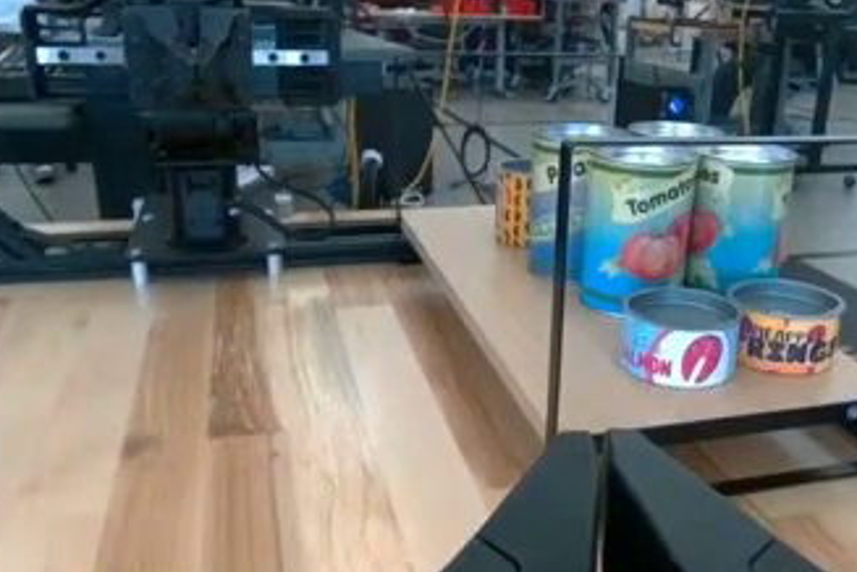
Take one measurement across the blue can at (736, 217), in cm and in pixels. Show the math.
Real size ≈ 6.0 cm
Endpoints: (692, 213), (783, 223)
Size in pixels = sqrt((783 - 692)^2 + (223 - 213)^2) = 92 px
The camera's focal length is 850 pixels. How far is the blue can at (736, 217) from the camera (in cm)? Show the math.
Distance = focal length * real size / size in pixels = 850 * 6.0 / 92 = 55.4 cm
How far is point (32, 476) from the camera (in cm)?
42.7
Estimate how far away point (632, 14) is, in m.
4.14
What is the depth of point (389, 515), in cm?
40.8
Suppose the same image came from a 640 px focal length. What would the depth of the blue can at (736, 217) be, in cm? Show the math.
Distance = focal length * real size / size in pixels = 640 * 6.0 / 92 = 41.7 cm
